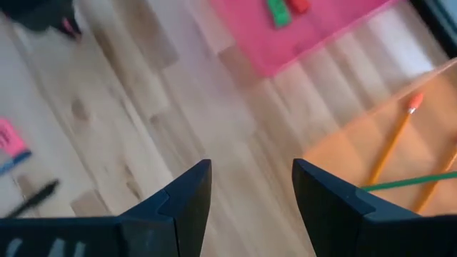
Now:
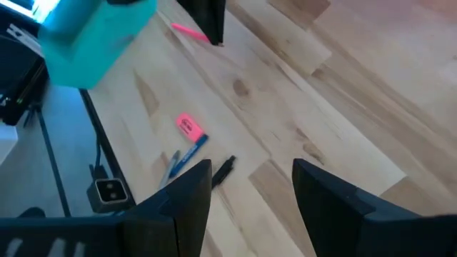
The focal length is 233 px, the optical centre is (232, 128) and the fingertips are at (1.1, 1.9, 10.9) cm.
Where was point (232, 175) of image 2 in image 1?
[51, 199]
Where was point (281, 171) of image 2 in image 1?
[104, 203]
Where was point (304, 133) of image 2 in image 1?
[130, 171]
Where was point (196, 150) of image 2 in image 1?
[12, 167]
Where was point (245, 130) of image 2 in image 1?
[75, 155]
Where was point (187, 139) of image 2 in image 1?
[2, 152]
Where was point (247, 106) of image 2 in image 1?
[83, 131]
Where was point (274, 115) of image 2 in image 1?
[108, 147]
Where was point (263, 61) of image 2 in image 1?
[108, 90]
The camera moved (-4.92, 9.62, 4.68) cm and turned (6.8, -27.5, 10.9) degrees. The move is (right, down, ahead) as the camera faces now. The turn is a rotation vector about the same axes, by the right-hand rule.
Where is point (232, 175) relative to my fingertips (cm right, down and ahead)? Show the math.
In image 1: (51, 199)
Lens distortion: small
Without the rotation = (51, 199) rotated by (-6.8, 27.5, -10.9) degrees = (200, 232)
Parallax in y = 232 - 175 = 57 px
Pixels from centre = 232 - 128 = 104 px
Depth = (focal length * move down - pixels from centre * move ahead) / parallax = (233 * 9.62 - 104 * 4.68) / 57 = (2241.46 - 486.72) / 57 = 1754.74 / 57 = 30.8 cm
Right of the camera = (x - centre x) * depth / focal length = (232 - 232) * 30.8 / 233 = 0.0 cm
Down from the camera = (y - centre y) * depth / focal length = (175 - 128) * 30.8 / 233 = 6.2 cm
Offset = (right, down, depth) - fingertips = (0.0, 6.2, 30.8) - (1.1, 1.9, 10.9) = (-1.1, 4.3, 19.9) cm
If I closed now, would that point be between the fingertips? no
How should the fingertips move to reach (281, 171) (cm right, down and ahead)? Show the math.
In image 1: (104, 203)
Lens distortion: small
Without the rotation = (104, 203) rotated by (-6.8, 27.5, -10.9) degrees = (241, 236)
Parallax in y = 236 - 171 = 65 px
Pixels from centre = 236 - 128 = 108 px
Depth = (focal length * move down - pixels from centre * move ahead) / parallax = (233 * 9.62 - 108 * 4.68) / 65 = (2241.46 - 505.44) / 65 = 1736.02 / 65 = 26.7 cm
Right of the camera = (x - centre x) * depth / focal length = (281 - 232) * 26.7 / 233 = 5.6 cm
Down from the camera = (y - centre y) * depth / focal length = (171 - 128) * 26.7 / 233 = 4.9 cm
Offset = (right, down, depth) - fingertips = (5.6, 4.9, 26.7) - (1.1, 1.9, 10.9) = (4.5, 3.0, 15.8) cm
If I closed now, would that point be between the fingertips? no
